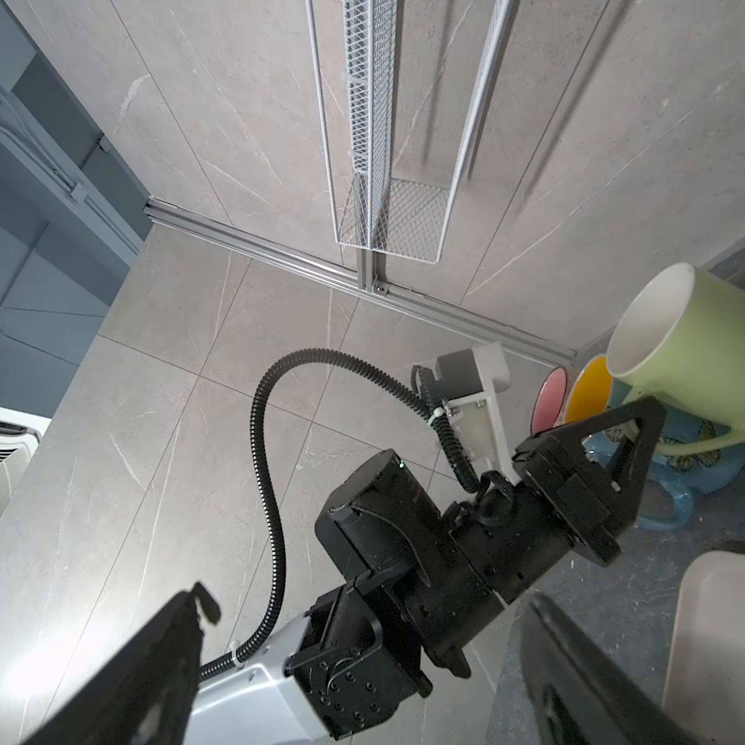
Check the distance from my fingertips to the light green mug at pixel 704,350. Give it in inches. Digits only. 10.8
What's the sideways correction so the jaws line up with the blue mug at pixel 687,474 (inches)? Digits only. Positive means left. -10.7
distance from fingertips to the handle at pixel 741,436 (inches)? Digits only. 12.9
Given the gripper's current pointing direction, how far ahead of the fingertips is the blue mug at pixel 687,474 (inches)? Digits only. 8.1
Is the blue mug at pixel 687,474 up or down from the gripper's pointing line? down
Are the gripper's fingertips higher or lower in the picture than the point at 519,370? lower
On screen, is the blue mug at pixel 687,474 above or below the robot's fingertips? above
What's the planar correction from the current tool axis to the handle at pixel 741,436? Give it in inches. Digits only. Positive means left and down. (-10.5, 3.1)
